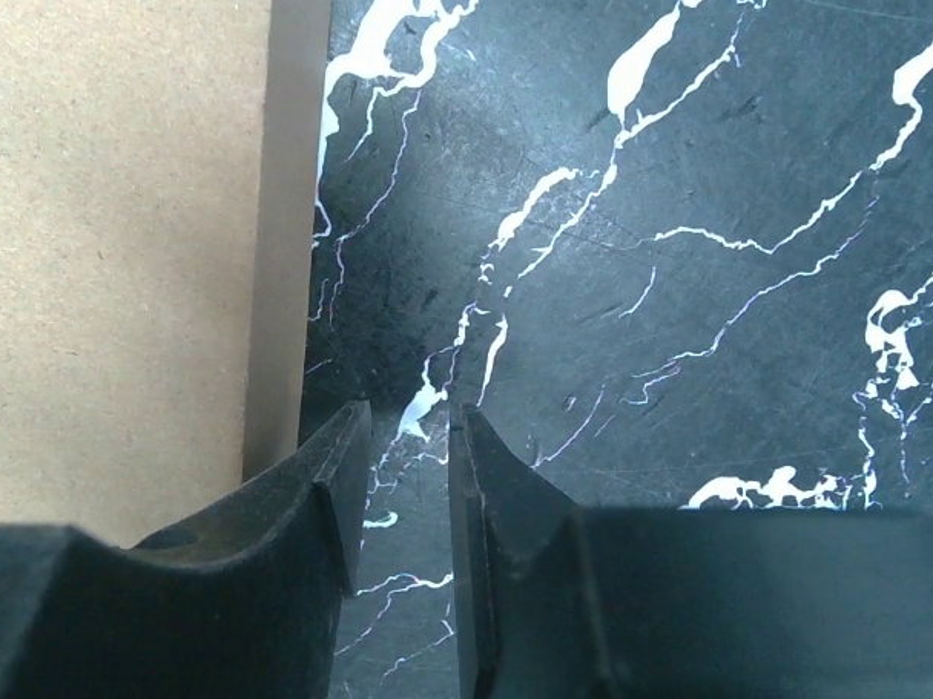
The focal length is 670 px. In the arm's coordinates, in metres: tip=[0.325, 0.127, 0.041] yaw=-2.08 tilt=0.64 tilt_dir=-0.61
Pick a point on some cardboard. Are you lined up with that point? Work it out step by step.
Cardboard: at (52, 115)
Spot straight below the gripper: (401, 380)
Gap right in the image: about -0.077 m
Gap up in the image: about 0.067 m
Image right, in the arm's axes = (cos(yaw), sin(yaw)) = (cos(-2.08), sin(-2.08)) = (-0.487, -0.873)
Image up, in the arm's axes = (-sin(yaw), cos(yaw)) = (0.873, -0.487)
Move = gap right * image right + gap up * image up = -0.077 * (-0.487, -0.873) + 0.067 * (0.873, -0.487) = (0.096, 0.035) m
Goal = tip + move = (0.325, 0.127) + (0.096, 0.035) = (0.421, 0.162) m
Distance to move = sqrt(0.096^2 + 0.035^2) = 0.102 m
Lined up (within 0.02 m)? 0.102 >= 0.02, so no
